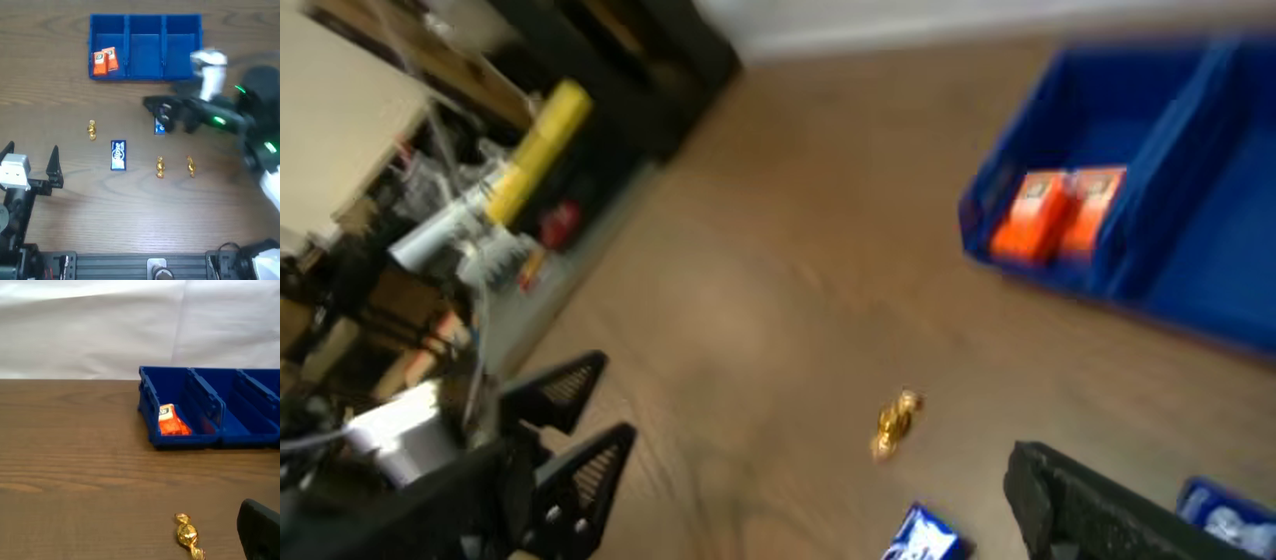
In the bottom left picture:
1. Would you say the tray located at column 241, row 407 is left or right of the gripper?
right
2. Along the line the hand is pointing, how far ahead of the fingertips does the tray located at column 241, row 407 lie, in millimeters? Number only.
358
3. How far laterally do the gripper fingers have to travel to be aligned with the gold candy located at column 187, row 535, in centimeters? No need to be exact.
7 to the right
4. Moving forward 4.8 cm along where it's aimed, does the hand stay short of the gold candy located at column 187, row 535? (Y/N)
Y
